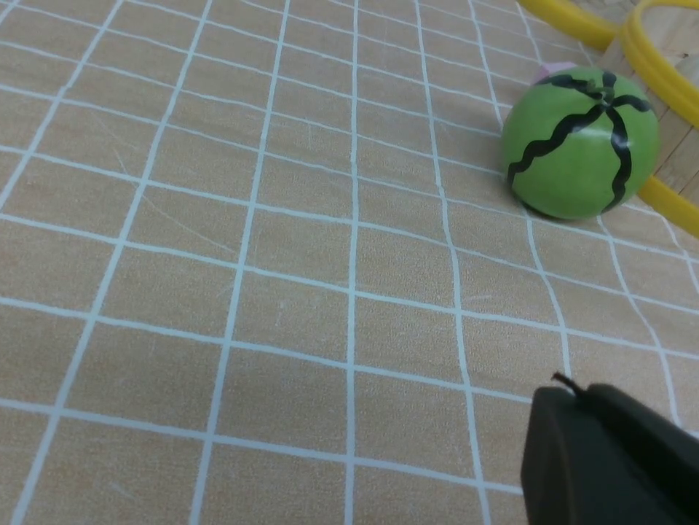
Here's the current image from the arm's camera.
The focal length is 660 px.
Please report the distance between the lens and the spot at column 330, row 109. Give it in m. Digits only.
0.374
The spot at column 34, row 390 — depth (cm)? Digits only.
20.9
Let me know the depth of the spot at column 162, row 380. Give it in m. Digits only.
0.226
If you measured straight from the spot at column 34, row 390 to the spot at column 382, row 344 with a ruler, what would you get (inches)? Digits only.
5.1
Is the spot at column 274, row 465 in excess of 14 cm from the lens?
yes
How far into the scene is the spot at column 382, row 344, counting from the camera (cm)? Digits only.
26.6
